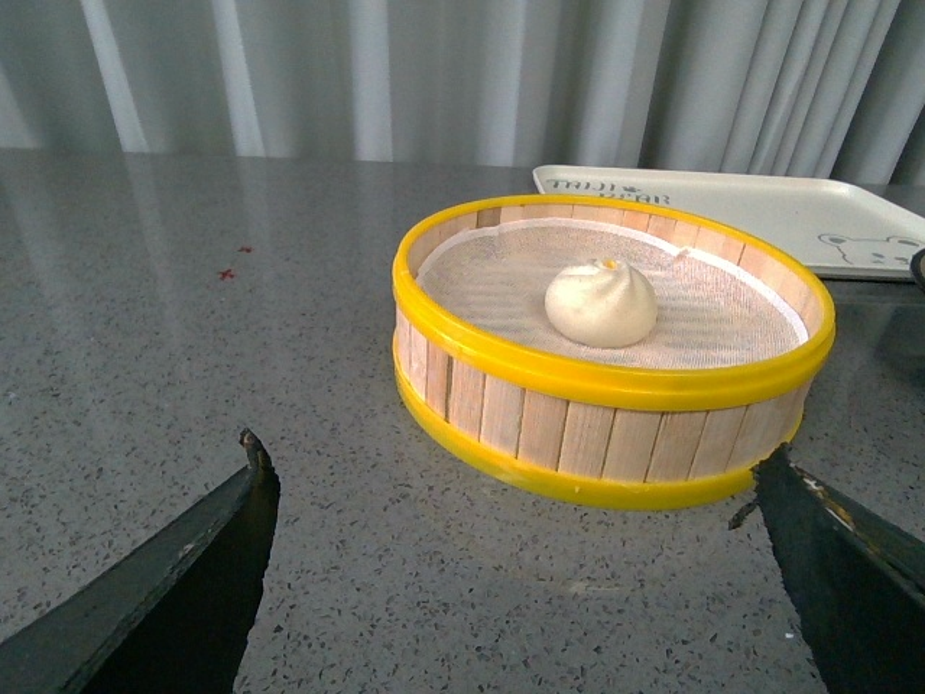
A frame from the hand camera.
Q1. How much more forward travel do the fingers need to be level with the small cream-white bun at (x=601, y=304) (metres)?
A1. 0.179

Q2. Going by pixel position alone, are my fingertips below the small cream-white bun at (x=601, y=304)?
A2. yes

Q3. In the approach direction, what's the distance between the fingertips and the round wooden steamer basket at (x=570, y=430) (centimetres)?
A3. 10.1

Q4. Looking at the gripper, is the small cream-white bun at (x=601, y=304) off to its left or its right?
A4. right

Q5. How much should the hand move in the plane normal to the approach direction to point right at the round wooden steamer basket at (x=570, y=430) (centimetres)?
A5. 3.3 to the right, 6.7 down

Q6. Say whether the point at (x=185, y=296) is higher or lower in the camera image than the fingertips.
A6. higher

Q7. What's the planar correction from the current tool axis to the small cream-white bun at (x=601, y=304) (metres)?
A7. 0.060 to the right, 0.050 down

